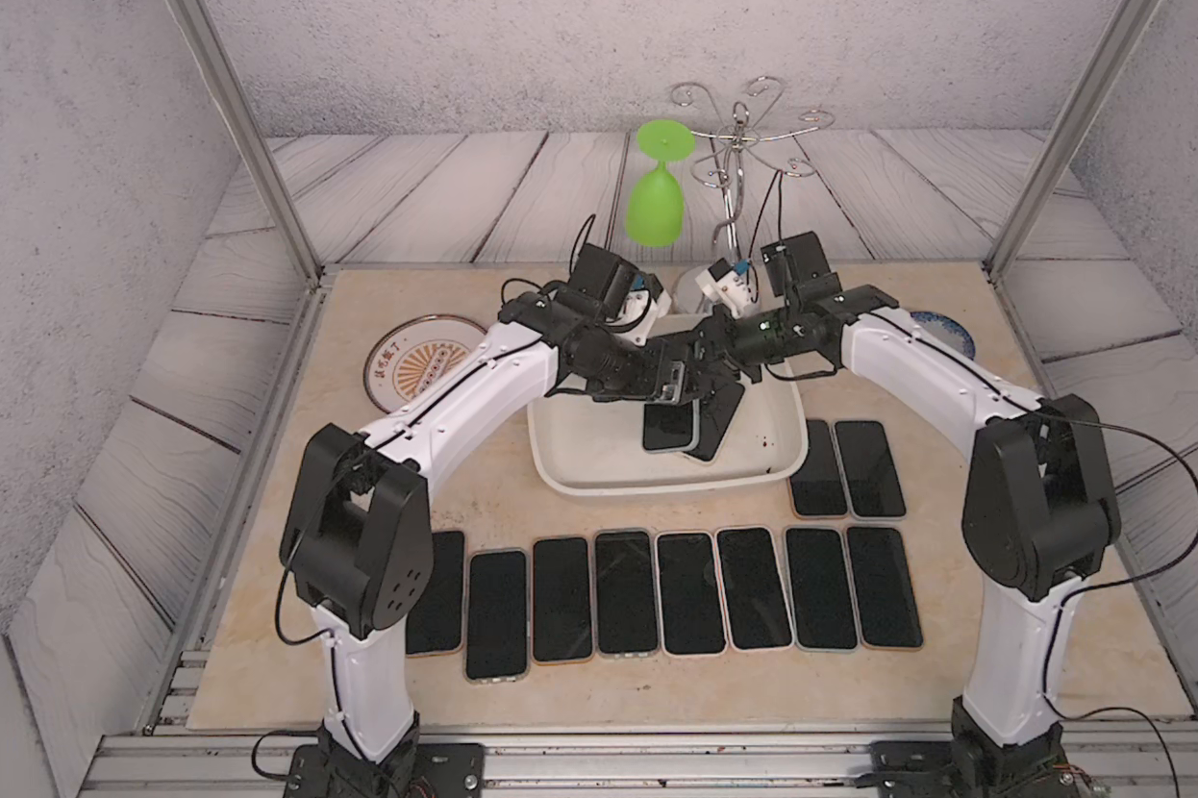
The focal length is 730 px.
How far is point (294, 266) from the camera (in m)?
1.238
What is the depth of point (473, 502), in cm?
95.9
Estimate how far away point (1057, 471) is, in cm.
56.5
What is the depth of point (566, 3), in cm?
93.9
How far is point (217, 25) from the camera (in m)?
0.950
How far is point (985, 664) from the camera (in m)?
0.626
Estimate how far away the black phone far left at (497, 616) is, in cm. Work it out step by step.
Actual span ≈ 15.3 cm
Edges: (497, 547), (497, 684)
Apparent span = 684 - 547 = 137 px
Distance from the camera = focal length × actual span / apparent span = 730 × 15.3 / 137 = 81.5 cm
